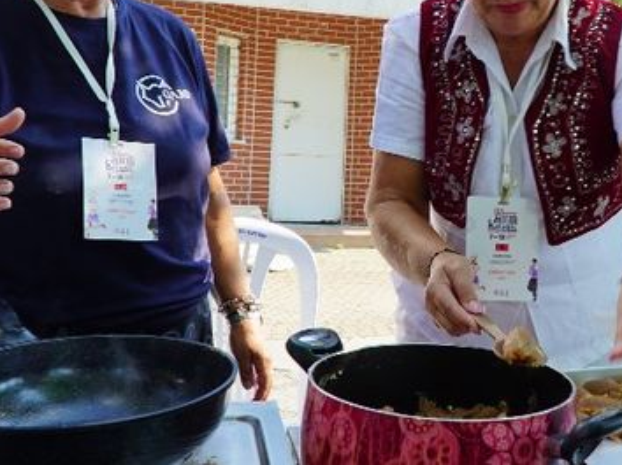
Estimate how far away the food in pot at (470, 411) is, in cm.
111.5
